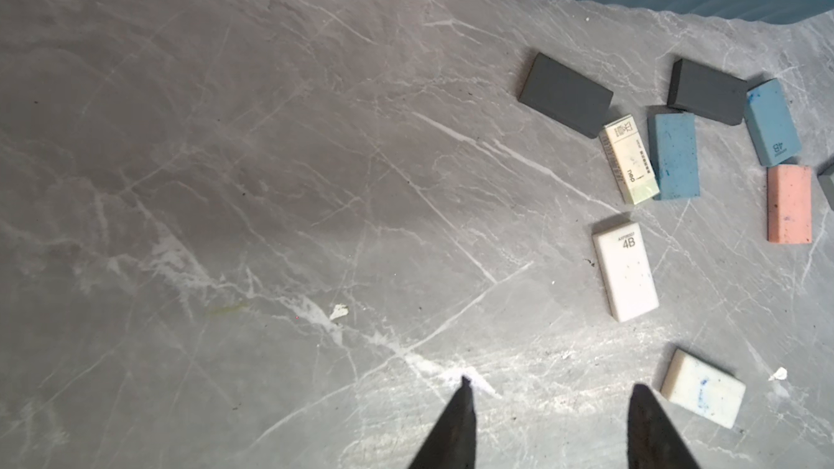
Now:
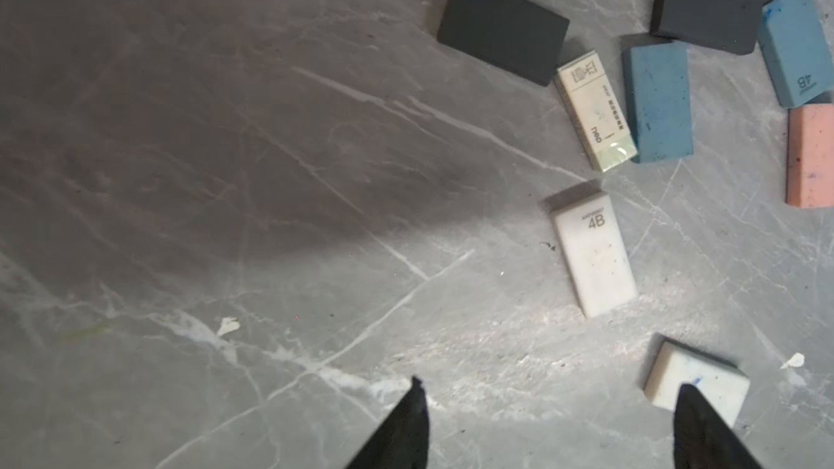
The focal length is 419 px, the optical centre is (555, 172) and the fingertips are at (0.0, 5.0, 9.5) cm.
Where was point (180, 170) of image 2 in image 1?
[321, 183]
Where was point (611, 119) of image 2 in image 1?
[641, 165]
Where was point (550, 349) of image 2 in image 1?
[587, 349]
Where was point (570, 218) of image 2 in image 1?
[609, 239]
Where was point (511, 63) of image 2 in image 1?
[570, 120]
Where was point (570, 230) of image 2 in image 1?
[608, 248]
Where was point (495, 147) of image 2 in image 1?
[554, 181]
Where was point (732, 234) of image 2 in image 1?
[728, 263]
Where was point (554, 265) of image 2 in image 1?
[593, 278]
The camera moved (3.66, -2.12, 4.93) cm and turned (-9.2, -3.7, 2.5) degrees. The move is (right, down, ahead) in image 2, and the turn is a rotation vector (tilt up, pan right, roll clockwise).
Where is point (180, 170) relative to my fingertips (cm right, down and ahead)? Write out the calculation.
Same point in image 1: (321, 183)
Lens distortion: small
Without the rotation = (321, 183) rotated by (9.2, 3.7, -2.5) degrees = (353, 126)
Parallax in x = 353 − 180 = 173 px
Pixels from centre = 353 − 555 = -202 px
Depth = (focal length × move right − pixels from centre × move ahead) ÷ parallax = (419 × 3.66 − (-202) × 4.93) ÷ 173 = (1533.54 − (-995.86)) ÷ 173 = 2529.4 ÷ 173 = 14.6 cm
Right of the camera = (x − centre x) × depth ÷ focal length = (180 − 555) × 14.6 ÷ 419 = -13.1 cm
Down from the camera = (y − centre y) × depth ÷ focal length = (170 − 172) × 14.6 ÷ 419 = -0.1 cm
From the fingertips = (right, down, depth) − fingertips = (-13.1, -0.1, 14.6) − (0.0, 5.0, 9.5) = (-13.1, -5.1, 5.1) cm
Is that point where the fingertips would close? no
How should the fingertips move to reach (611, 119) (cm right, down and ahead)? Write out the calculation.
Same point in image 1: (641, 165)
Lens distortion: small
Without the rotation = (641, 165) rotated by (9.2, 3.7, -2.5) degrees = (669, 92)
Parallax in x = 669 − 611 = 58 px
Pixels from centre = 669 − 555 = 114 px
Depth = (focal length × move right − pixels from centre × move ahead) ÷ parallax = (419 × 3.66 − 114 × 4.93) ÷ 58 = (1533.54 − 562.02) ÷ 58 = 971.52 ÷ 58 = 16.8 cm
Right of the camera = (x − centre x) × depth ÷ focal length = (611 − 555) × 16.8 ÷ 419 = 2.2 cm
Down from the camera = (y − centre y) × depth ÷ focal length = (119 − 172) × 16.8 ÷ 419 = -2.1 cm
From the fingertips = (right, down, depth) − fingertips = (2.2, -2.1, 16.8) − (0.0, 5.0, 9.5) = (2.2, -7.1, 7.3) cm
Is that point where the fingertips would close? no
